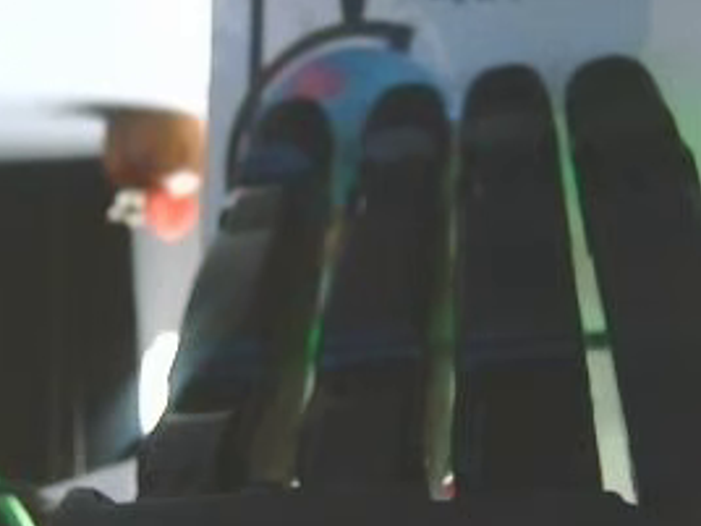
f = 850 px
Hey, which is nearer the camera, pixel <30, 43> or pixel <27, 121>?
Pixel <30, 43> is closest.

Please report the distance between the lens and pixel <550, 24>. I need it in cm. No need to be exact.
Approximately 19 centimeters.

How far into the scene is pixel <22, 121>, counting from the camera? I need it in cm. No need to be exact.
Around 50 centimeters.

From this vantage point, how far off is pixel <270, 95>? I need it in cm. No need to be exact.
The camera is 21 centimeters from pixel <270, 95>.

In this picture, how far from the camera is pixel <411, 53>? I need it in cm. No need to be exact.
Estimated at 20 centimeters.

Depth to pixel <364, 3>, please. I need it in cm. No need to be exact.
Close to 21 centimeters.

